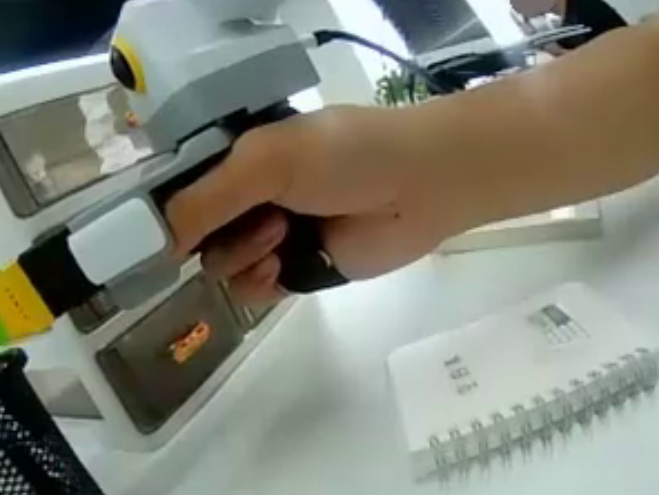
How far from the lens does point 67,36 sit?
390.5 cm

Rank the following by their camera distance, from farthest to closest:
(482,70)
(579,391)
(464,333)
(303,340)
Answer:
(482,70)
(303,340)
(464,333)
(579,391)

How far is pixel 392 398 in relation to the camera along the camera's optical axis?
0.22 meters

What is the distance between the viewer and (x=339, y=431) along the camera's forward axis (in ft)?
0.68

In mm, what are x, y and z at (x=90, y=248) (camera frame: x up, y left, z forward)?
(1, 79, 143)

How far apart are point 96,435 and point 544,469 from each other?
0.905 feet

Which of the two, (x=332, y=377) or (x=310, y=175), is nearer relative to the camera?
(x=310, y=175)

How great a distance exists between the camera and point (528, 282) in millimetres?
271

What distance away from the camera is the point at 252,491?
18.2 centimetres

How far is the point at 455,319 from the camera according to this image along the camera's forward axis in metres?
0.26

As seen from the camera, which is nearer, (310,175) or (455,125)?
(310,175)

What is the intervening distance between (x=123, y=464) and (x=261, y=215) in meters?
0.17

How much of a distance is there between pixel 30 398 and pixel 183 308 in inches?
5.33

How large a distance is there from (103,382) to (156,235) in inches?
4.93

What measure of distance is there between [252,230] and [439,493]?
0.13m

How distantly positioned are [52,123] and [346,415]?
0.23 metres

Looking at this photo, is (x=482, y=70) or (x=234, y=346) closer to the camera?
(x=234, y=346)

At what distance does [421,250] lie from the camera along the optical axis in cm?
20.9

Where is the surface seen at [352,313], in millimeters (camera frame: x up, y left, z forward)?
(-45, -17, 328)

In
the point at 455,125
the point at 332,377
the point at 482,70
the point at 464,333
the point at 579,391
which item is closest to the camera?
the point at 579,391

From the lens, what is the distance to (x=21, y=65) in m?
3.75

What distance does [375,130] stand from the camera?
0.18 meters

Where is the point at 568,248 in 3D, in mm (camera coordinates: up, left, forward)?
(6, -165, 290)
